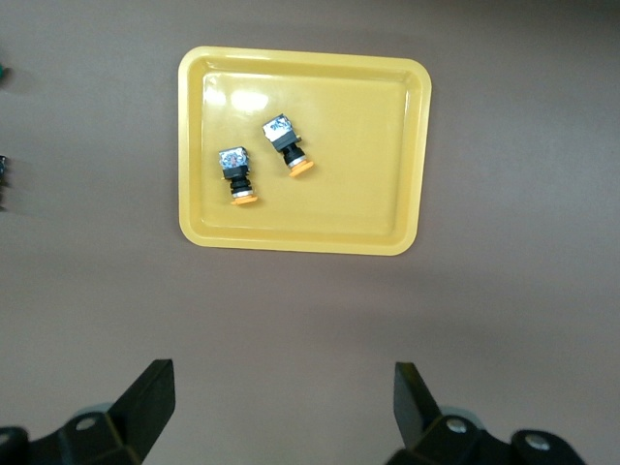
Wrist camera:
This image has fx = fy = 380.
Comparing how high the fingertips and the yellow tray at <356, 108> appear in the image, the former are lower.
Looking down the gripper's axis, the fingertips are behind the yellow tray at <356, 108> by 38.5 cm.
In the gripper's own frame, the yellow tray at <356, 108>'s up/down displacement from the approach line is 19.2 cm up.
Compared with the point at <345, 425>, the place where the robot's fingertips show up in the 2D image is higher.
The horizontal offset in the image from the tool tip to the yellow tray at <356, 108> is 7.5 cm to the right.
